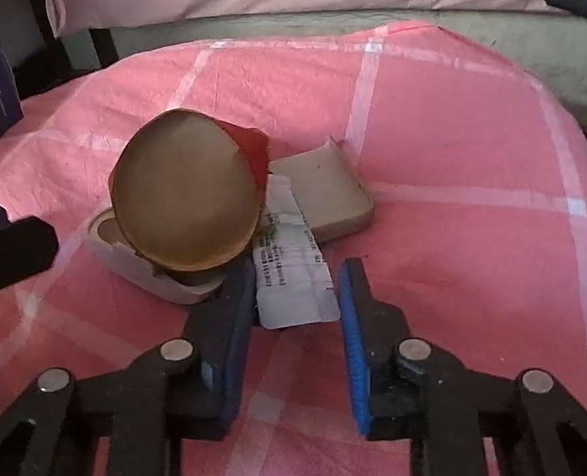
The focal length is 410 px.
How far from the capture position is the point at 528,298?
0.388 ft

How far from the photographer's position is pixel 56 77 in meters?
1.356

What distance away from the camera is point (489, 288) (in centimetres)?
12.4

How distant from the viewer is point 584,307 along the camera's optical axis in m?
0.112

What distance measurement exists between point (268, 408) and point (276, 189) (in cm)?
8.5

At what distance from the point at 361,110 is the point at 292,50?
0.236 feet

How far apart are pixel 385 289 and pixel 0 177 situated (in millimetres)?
217

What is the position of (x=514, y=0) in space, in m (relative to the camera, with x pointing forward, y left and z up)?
(0.762, -0.546, 0.555)

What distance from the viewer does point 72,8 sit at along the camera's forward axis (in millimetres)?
974

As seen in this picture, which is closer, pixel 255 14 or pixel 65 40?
pixel 255 14

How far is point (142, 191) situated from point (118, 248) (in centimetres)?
2.6

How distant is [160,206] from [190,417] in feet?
0.245

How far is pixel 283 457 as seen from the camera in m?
0.100

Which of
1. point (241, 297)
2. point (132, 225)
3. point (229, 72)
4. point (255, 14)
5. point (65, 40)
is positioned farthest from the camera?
point (65, 40)

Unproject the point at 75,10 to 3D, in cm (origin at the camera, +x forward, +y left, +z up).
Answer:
(99.0, 68.7, 67.6)

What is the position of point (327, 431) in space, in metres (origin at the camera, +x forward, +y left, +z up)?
(0.104, -0.009, -0.054)

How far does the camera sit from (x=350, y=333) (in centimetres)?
9.5

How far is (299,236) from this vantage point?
0.449ft

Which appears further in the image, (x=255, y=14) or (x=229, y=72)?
(x=255, y=14)

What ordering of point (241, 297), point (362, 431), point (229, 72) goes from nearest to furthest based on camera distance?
point (362, 431)
point (241, 297)
point (229, 72)

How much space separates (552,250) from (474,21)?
3.337 ft

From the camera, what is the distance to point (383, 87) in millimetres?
196

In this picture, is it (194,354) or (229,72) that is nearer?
(194,354)
